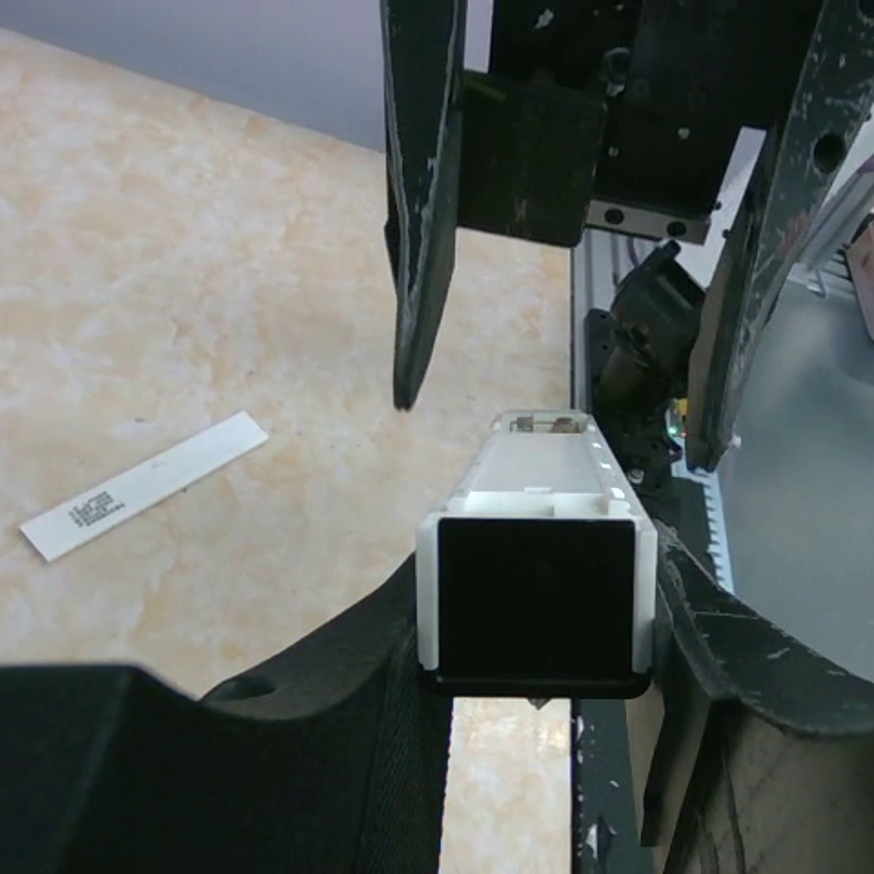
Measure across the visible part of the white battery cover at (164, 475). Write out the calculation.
Physical span: about 15.0 cm
Edges: (32, 545), (259, 426)
Span in the image = sqrt((259 - 32)^2 + (545 - 426)^2) = 256 px
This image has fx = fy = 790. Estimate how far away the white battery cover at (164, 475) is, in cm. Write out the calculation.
Distance from the camera = focal length * physical span / span in the image = 790 * 15.0 / 256 = 46.3 cm
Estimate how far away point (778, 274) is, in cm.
19.4
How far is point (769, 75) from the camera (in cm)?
20.2
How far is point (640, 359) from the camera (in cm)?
60.9
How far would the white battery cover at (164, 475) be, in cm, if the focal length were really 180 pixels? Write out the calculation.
Distance from the camera = focal length * physical span / span in the image = 180 * 15.0 / 256 = 10.5 cm
